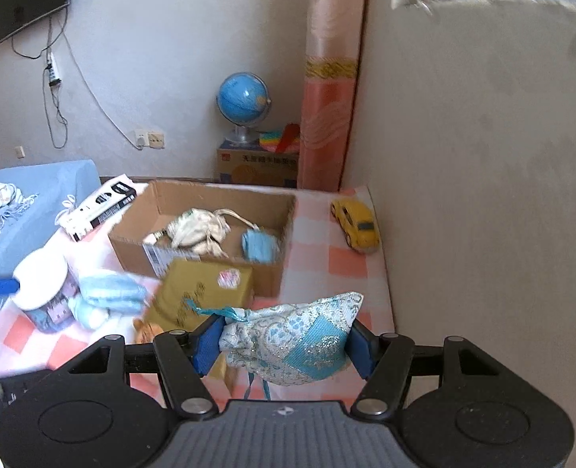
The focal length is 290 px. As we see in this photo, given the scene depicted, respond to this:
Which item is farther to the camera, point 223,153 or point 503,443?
point 223,153

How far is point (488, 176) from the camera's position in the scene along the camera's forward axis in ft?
0.599

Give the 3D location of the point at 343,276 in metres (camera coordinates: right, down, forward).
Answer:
(0.075, 0.057, 0.392)

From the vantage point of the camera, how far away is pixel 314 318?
121mm

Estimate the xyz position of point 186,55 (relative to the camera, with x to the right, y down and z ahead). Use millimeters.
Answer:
(-437, -786, 1073)

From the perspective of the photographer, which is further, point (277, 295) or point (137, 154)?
point (137, 154)

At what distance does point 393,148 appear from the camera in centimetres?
43.3

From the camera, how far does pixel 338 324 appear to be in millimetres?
120

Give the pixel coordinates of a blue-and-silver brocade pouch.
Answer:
(295, 336)

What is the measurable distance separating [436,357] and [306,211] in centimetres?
42.9

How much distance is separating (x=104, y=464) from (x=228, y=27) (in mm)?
1335

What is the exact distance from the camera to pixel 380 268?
41.0 centimetres

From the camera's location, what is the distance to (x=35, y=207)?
634 mm

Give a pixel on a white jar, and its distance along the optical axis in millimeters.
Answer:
[46,293], 262 millimeters

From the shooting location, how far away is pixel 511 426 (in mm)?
38

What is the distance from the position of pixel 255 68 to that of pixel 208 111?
29.2 centimetres

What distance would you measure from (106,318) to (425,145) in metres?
0.434

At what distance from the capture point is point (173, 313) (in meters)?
0.264

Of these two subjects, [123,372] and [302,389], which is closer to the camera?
[123,372]
